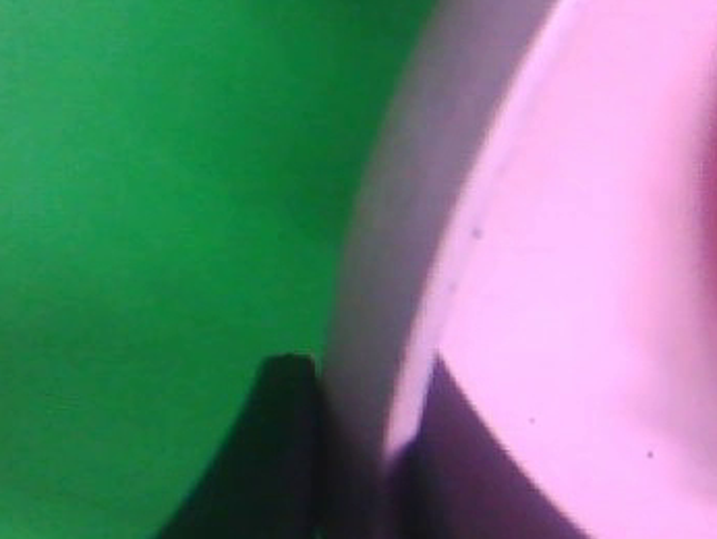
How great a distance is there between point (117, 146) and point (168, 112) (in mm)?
15

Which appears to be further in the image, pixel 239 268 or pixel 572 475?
pixel 239 268

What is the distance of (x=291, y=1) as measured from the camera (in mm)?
248

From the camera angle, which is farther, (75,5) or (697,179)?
(75,5)

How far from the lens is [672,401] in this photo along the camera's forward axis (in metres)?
0.16

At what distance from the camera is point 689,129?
145 millimetres

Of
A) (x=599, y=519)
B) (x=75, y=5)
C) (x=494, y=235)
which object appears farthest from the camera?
(x=75, y=5)

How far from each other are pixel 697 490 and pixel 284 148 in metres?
0.13

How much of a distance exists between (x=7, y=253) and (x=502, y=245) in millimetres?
136

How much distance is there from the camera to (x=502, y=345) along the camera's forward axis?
133 millimetres

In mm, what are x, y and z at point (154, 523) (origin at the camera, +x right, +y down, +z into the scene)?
(-53, 66, 279)

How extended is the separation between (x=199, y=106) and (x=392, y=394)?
0.16 meters

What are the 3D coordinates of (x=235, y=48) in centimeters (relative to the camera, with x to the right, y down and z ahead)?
(-3.0, -5.3, 24.3)

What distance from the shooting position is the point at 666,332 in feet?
0.52

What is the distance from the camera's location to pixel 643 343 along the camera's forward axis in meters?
0.15

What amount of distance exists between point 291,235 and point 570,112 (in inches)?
6.09

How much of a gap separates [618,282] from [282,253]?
0.458 ft

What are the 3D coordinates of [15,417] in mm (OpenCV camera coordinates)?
(-79, 34, 242)

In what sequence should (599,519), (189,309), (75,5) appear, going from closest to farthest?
(599,519) → (75,5) → (189,309)

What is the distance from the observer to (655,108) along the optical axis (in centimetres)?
13.8

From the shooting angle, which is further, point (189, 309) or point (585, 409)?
point (189, 309)

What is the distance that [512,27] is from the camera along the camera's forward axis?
85 mm

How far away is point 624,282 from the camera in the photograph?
5.84 inches
